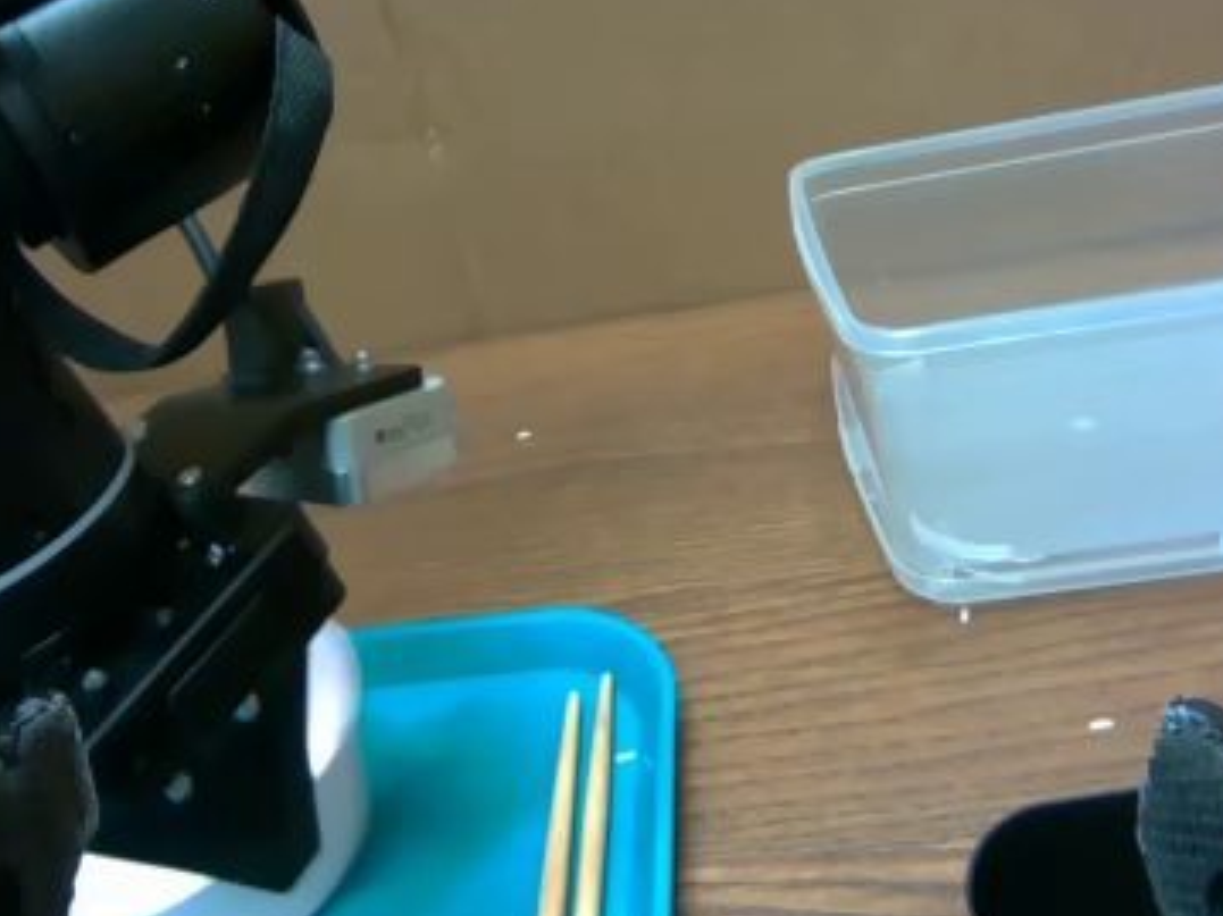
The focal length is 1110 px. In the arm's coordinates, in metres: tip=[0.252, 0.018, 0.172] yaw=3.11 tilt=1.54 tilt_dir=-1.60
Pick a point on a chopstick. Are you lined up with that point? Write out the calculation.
Chopstick: pixel (570, 730)
Where the gripper would land if lowered straight down: below the image
Error right in the image ≈ -0.050 m
Error up in the image ≈ 0.190 m
Image right, in the arm's axes = (cos(yaw), sin(yaw)) = (cos(3.11), sin(3.11)) = (-1.000, 0.032)
Image up, in the arm's axes = (-sin(yaw), cos(yaw)) = (-0.032, -1.000)
Move = error right × image right + error up × image up = -0.050 × (-1.000, 0.032) + 0.190 × (-0.032, -1.000) = (0.044, -0.192) m
New position = tip + move = (0.252, 0.018) + (0.044, -0.192) = (0.296, -0.174) m
Length of the move = √(0.044² + (-0.192)²) = 0.197 m
Lined up (within 0.02 m)? 0.197 ≥ 0.02, so no
